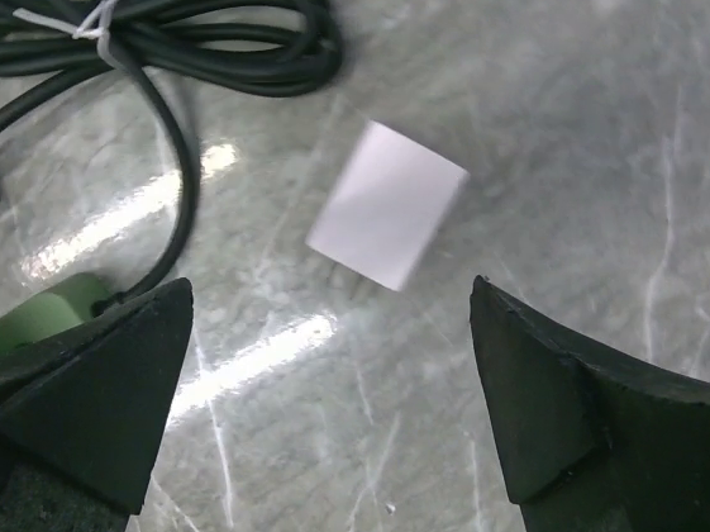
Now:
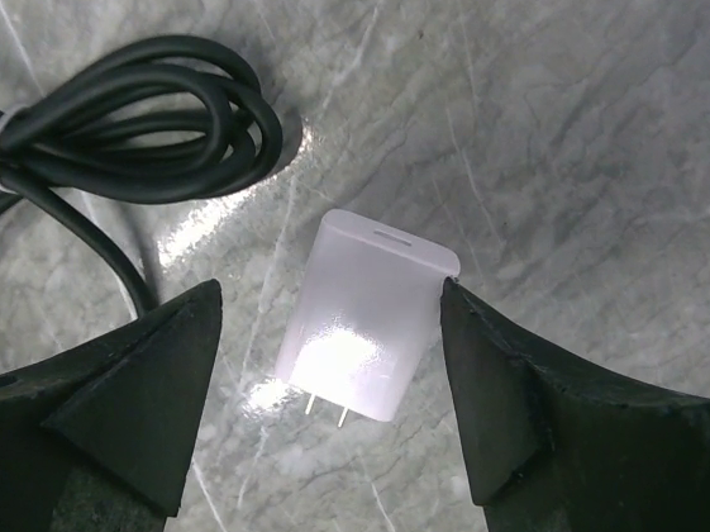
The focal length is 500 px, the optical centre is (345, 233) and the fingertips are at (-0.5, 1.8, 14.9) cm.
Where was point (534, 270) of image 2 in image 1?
[510, 191]
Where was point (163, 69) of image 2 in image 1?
out of view
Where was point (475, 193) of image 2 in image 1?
[474, 127]
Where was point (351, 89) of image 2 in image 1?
[396, 34]
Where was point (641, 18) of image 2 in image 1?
[600, 22]
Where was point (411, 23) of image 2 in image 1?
out of view
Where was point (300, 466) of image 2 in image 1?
[297, 351]
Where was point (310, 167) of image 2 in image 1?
[354, 89]
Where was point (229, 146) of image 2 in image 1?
[306, 51]
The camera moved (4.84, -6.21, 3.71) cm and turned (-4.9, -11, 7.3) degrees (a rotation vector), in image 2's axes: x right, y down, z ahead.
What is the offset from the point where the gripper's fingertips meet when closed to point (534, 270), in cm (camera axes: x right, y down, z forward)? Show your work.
In image 1: (510, 191)
Lens distortion: small
Corrected for the turn = (510, 191) rotated by (4.9, 11, -7.3) degrees = (618, 112)
Disparity in y = 112 - 270 = -158 px
Pixels from centre = 112 - 233 = -121 px
Depth = (focal length * move down - pixels from centre * move ahead) / disparity = (500 * (-6.21) - (-121) * 3.71) / (-158) = (-3105 - (-448.91)) / (-158) = -2656.09 / (-158) = 16.8 cm
Right of the camera = (x - centre x) * depth / focal length = (534 - 345) * 16.8 / 500 = 6.4 cm
Down from the camera = (y - centre y) * depth / focal length = (270 - 233) * 16.8 / 500 = 1.2 cm
From the fingertips = (right, down, depth) - fingertips = (6.4, 1.2, 16.8) - (-0.5, 1.8, 14.9) = (6.9, -0.6, 1.9) cm
Between the fingers? no
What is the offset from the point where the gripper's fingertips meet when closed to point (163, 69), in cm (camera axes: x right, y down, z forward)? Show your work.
In image 1: out of view, so can't triangulate
Depth by eye: about 14.6 cm
Right of the camera = (x - centre x) * depth / focal length = (163 - 345) * 14.6 / 500 = -5.3 cm
Down from the camera = (y - centre y) * depth / focal length = (69 - 233) * 14.6 / 500 = -4.8 cm
From the fingertips = (right, down, depth) - fingertips = (-5.3, -4.8, 14.6) - (-0.5, 1.8, 14.9) = (-4.8, -6.6, -0.3) cm
Between the fingers? no
